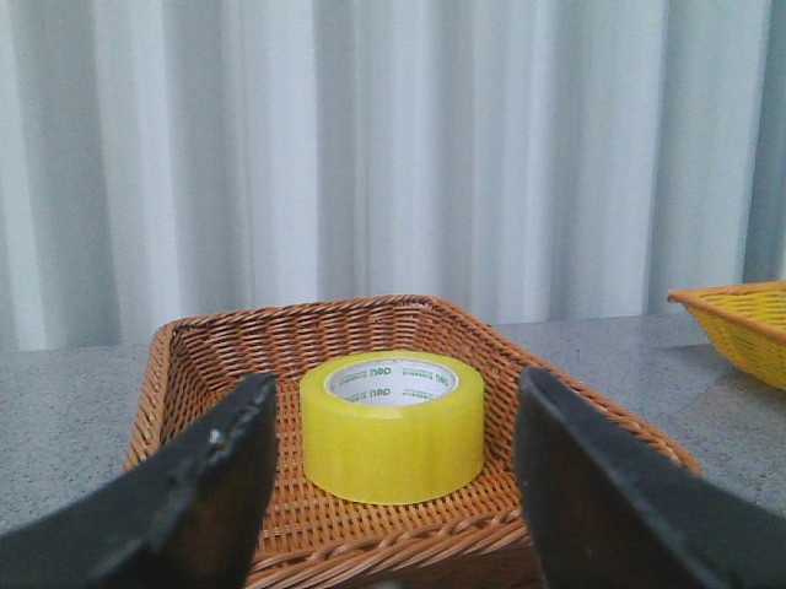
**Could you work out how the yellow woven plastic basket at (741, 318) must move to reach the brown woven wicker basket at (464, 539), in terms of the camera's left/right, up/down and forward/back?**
253 millimeters left / 56 millimeters down / 273 millimeters back

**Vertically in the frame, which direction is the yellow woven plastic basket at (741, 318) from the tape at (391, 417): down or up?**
Up

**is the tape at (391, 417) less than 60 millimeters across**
No

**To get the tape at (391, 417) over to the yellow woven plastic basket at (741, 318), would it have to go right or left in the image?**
Right

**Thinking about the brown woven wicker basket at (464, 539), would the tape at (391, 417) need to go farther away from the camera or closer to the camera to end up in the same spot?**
Closer

